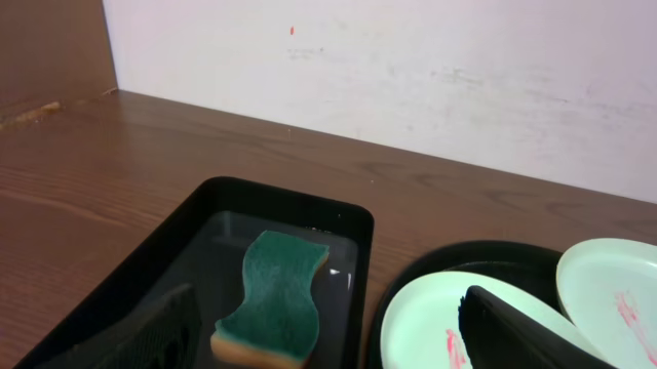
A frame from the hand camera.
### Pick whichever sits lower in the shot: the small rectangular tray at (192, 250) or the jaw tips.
The jaw tips.

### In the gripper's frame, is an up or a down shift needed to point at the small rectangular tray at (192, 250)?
Down.

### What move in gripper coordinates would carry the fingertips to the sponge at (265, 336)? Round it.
Left 4 centimeters / down 12 centimeters / forward 9 centimeters.

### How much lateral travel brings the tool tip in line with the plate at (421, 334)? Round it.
Right 8 centimeters.

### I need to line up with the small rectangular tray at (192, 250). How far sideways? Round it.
Left 14 centimeters.

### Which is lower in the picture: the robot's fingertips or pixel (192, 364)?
Pixel (192, 364).

